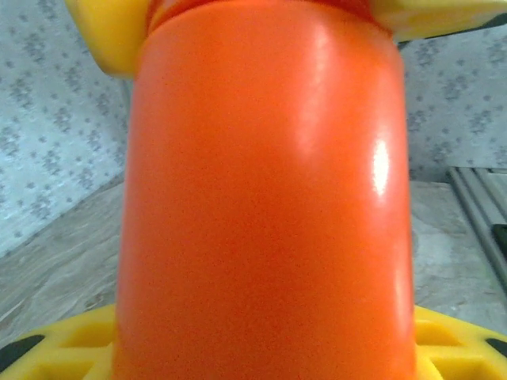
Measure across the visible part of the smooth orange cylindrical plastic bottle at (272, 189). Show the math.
True size ≈ 5.0 cm
Opposite edges: (126, 189), (407, 189)
Size in pixels = 407 − 126 = 281 px
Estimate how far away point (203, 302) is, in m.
0.046
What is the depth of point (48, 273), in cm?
46.1
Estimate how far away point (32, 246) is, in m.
0.523
